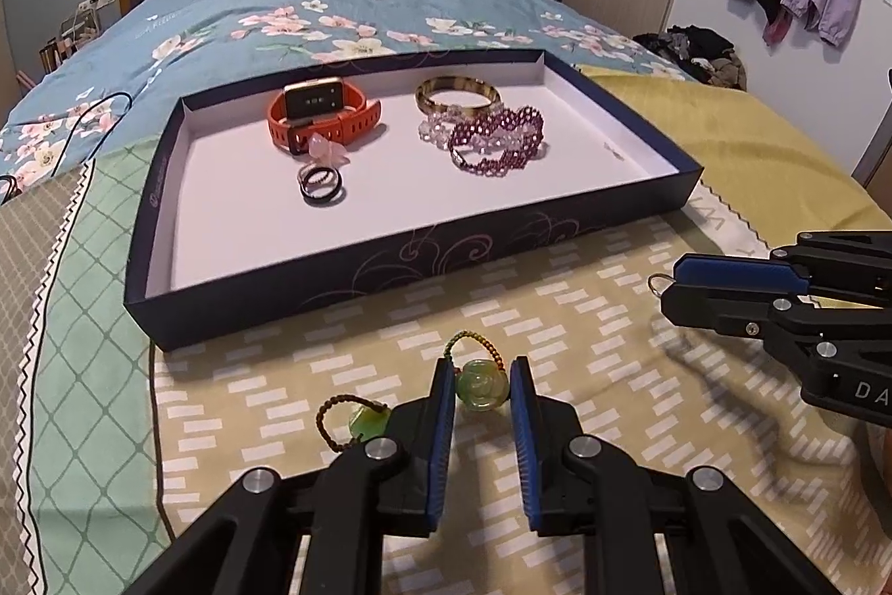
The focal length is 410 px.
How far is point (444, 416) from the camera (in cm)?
9.4
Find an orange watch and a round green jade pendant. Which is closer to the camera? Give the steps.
Orange watch: pixel (331, 97), depth: about 24.3 cm
Round green jade pendant: pixel (481, 382), depth: about 12.0 cm
Depths: 12.0 < 24.3
Closer to the camera: round green jade pendant
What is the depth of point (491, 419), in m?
0.134
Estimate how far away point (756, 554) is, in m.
0.045
